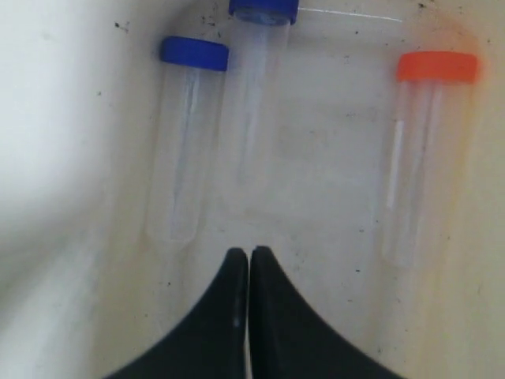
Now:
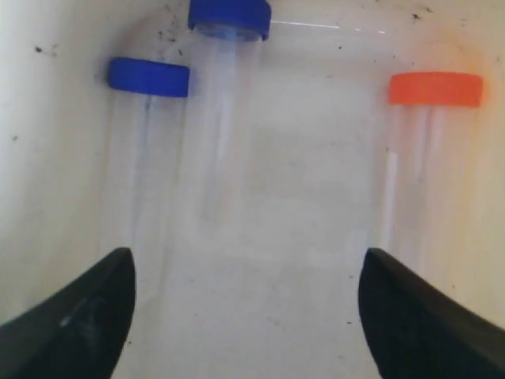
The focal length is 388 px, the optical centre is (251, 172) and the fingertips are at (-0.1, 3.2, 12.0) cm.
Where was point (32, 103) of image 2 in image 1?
[110, 68]
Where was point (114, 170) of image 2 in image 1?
[163, 132]
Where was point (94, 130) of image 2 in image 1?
[149, 97]
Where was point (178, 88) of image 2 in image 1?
[219, 63]
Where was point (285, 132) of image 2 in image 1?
[308, 104]
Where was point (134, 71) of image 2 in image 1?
[183, 48]
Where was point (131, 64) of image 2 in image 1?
[181, 42]
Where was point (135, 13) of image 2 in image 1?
[184, 0]
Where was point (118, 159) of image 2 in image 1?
[167, 123]
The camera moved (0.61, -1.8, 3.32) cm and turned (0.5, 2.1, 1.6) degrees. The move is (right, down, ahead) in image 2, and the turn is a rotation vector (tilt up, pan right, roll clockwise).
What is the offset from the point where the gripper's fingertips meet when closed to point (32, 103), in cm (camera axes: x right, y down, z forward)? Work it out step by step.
In image 1: (110, 68)
Lens distortion: small
Corrected for the turn = (110, 68) rotated by (-0.5, -2.1, -1.6) degrees = (91, 74)
Parallax in x = 91 − 32 = 59 px
Pixels from centre = 91 − 251 = -160 px
Depth = (focal length × move right − pixels from centre × move ahead) ÷ parallax = (388 × 0.61 − (-160) × 3.32) ÷ 59 = (236.68 − (-531.2)) ÷ 59 = 767.88 ÷ 59 = 13.0 cm
Right of the camera = (x − centre x) × depth ÷ focal length = (32 − 251) × 13.0 ÷ 388 = -7.3 cm
Down from the camera = (y − centre y) × depth ÷ focal length = (103 − 172) × 13.0 ÷ 388 = -2.3 cm
From the fingertips = (right, down, depth) − fingertips = (-7.3, -2.3, 13.0) − (-0.1, 3.2, 12.0) = (-7.2, -5.5, 1.0) cm
Between the fingers? no
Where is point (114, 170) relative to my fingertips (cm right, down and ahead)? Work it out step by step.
In image 1: (163, 132)
Lens distortion: small
Corrected for the turn = (163, 132) rotated by (-0.5, -2.1, -1.6) degrees = (147, 138)
Parallax in x = 147 − 114 = 33 px
Pixels from centre = 147 − 251 = -104 px
Depth = (focal length × move right − pixels from centre × move ahead) ÷ parallax = (388 × 0.61 − (-104) × 3.32) ÷ 33 = (236.68 − (-345.28)) ÷ 33 = 581.96 ÷ 33 = 17.6 cm
Right of the camera = (x − centre x) × depth ÷ focal length = (114 − 251) × 17.6 ÷ 388 = -6.2 cm
Down from the camera = (y − centre y) × depth ÷ focal length = (170 − 172) × 17.6 ÷ 388 = -0.1 cm
From the fingertips = (right, down, depth) − fingertips = (-6.2, -0.1, 17.6) − (-0.1, 3.2, 12.0) = (-6.1, -3.3, 5.6) cm
Between the fingers? no
